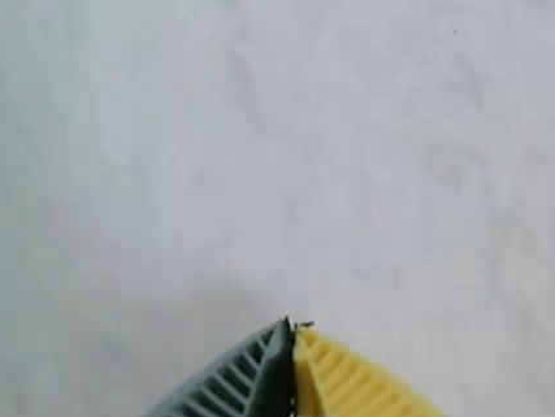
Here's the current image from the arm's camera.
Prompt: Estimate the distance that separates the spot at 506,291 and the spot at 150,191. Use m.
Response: About 0.094 m

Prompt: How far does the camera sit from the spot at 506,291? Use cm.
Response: About 13.9 cm

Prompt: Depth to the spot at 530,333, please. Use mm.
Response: About 136 mm

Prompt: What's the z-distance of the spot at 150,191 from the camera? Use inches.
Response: About 6.2 in

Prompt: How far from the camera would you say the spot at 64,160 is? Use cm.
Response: About 16.3 cm

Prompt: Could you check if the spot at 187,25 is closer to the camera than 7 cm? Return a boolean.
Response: False

